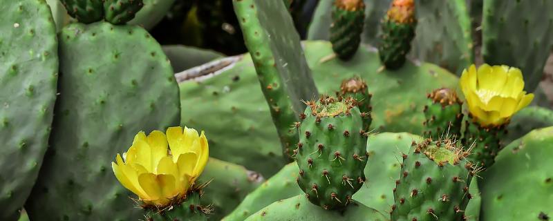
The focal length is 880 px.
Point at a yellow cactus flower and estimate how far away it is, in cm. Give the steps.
Pixel: (162, 164)
Edges: (122, 184), (207, 143)
Apparent size = √((207 − 122)² + (184 − 143)²) = 94 px
True size ≈ 6.0 cm
Distance from the camera = focal length × true size ÷ apparent size = 880 × 6.0 ÷ 94 = 56.2 cm
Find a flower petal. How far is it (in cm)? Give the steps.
Pixel: (124, 177)
Edges: (112, 161), (139, 196)
Apparent size = √((139 − 112)² + (196 − 161)²) = 44 px
True size ≈ 2.7 cm
Distance from the camera = focal length × true size ÷ apparent size = 880 × 2.7 ÷ 44 = 54.0 cm
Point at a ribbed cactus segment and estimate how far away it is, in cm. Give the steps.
Pixel: (332, 151)
Edges: (329, 208), (333, 97)
Apparent size = √((333 − 329)² + (208 − 97)²) = 111 px
True size ≈ 7.0 cm
Distance from the camera = focal length × true size ÷ apparent size = 880 × 7.0 ÷ 111 = 55.5 cm
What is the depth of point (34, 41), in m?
0.686
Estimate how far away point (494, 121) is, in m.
0.682
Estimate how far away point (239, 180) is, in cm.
78.2
